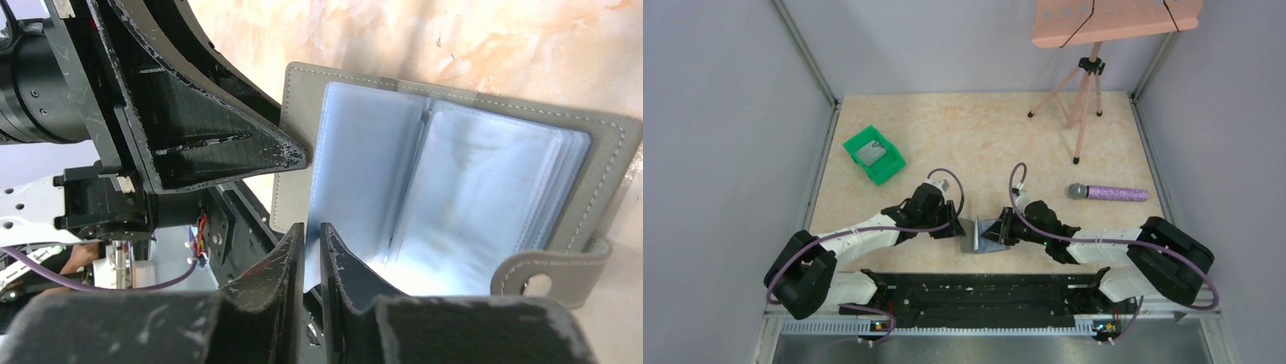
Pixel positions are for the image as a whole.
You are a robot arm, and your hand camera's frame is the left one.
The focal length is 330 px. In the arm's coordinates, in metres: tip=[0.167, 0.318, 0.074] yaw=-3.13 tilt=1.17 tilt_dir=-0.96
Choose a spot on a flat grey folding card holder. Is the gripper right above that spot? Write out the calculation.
Flat grey folding card holder: at (299, 129)
Spot straight below the gripper: (400, 221)
Offset right in the image ≈ -0.016 m
Offset up in the image ≈ 0.048 m
Image right, in the arm's axes = (cos(yaw), sin(yaw)) = (cos(-3.13), sin(-3.13)) = (-1.000, -0.012)
Image up, in the arm's axes = (-sin(yaw), cos(yaw)) = (0.012, -1.000)
Move = offset right · image right + offset up · image up = -0.016 · (-1.000, -0.012) + 0.048 · (0.012, -1.000) = (0.017, -0.048) m
Goal = tip + move = (0.167, 0.318) + (0.017, -0.048) = (0.184, 0.270) m
Distance to move = √(0.017² + (-0.048)²) = 0.051 m
Lined up (within 0.02 m)? 0.051 ≥ 0.02, so no
